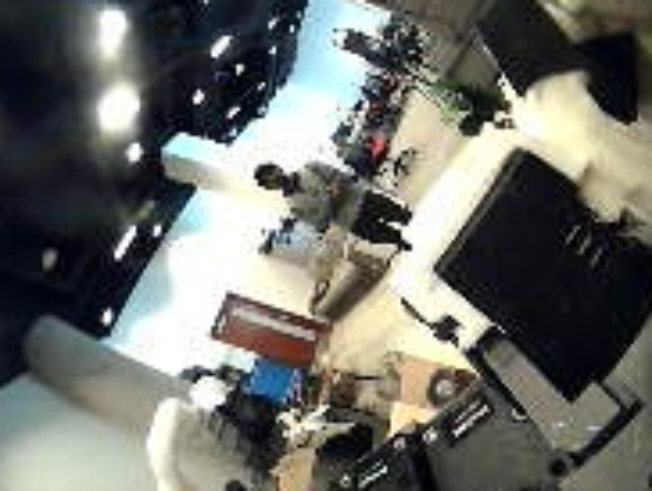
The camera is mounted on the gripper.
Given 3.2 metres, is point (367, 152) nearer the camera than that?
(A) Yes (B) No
B
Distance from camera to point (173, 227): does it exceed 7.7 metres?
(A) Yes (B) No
B
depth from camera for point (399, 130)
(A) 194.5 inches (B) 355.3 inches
A
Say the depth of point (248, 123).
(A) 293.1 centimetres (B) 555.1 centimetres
B
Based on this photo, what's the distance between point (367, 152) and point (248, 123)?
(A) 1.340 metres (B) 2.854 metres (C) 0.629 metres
B
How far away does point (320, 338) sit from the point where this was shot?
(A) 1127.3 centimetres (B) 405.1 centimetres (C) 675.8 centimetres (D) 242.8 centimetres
B
